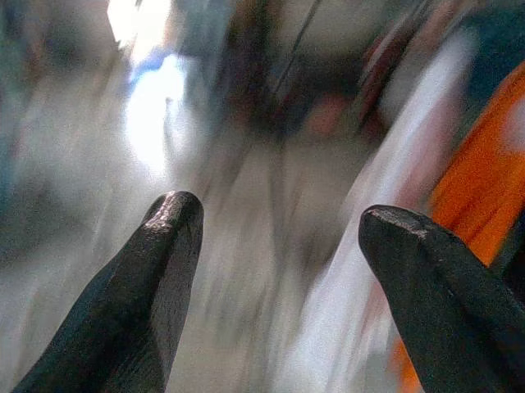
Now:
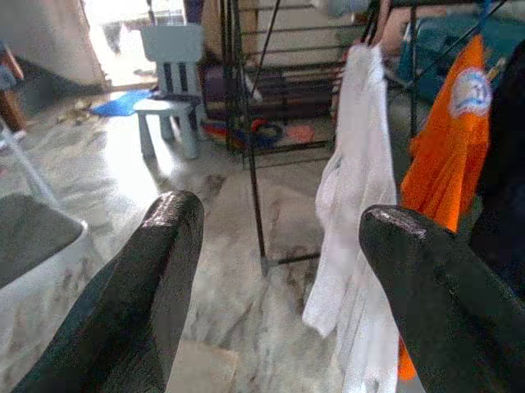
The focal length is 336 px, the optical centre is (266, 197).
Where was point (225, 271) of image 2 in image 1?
[237, 265]
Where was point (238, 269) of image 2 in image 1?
[250, 264]
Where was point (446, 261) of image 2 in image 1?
on the gripper
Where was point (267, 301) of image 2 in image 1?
[279, 300]
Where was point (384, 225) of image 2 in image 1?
on the gripper
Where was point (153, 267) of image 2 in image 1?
on the gripper
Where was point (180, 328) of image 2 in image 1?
on the gripper
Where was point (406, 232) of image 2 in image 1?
on the gripper
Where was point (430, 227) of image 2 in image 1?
on the gripper
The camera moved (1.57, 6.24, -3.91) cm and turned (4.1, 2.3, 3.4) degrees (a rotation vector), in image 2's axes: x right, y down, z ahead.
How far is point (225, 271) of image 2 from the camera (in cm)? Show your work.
Same point in image 1: (237, 265)
Lens distortion: small
With the camera's turn undone = (237, 265) rotated by (-4.1, -2.3, -3.4) degrees = (228, 293)
Shift in y = 293 − 271 = 22 px
Pixels from centre = 293 − 197 = 96 px
Depth = (focal length × move down − pixels from centre × move ahead) / shift = (336 × 6.24 − 96 × (-3.91)) / 22 = (2096.64 − (-375.36)) / 22 = 2472 / 22 = 112.4 cm
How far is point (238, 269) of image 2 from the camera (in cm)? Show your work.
Same point in image 1: (250, 264)
Lens distortion: small
With the camera's turn undone = (250, 264) rotated by (-4.1, -2.3, -3.4) degrees = (241, 291)
Shift in y = 291 − 269 = 22 px
Pixels from centre = 291 − 197 = 94 px
Depth = (focal length × move down − pixels from centre × move ahead) / shift = (336 × 6.24 − 94 × (-3.91)) / 22 = (2096.64 − (-367.54)) / 22 = 2464.18 / 22 = 112.0 cm
